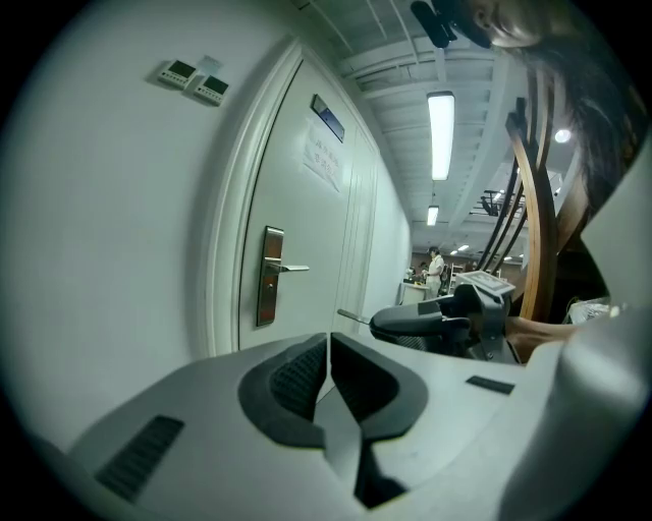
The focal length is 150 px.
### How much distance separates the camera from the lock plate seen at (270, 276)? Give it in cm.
~47.5cm

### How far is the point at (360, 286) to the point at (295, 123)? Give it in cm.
~104.6cm

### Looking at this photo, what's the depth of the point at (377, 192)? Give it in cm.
~131.5cm

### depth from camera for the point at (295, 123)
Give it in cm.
~46.7cm

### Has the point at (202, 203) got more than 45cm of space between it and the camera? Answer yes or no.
No

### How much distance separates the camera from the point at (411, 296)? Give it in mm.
~2806mm

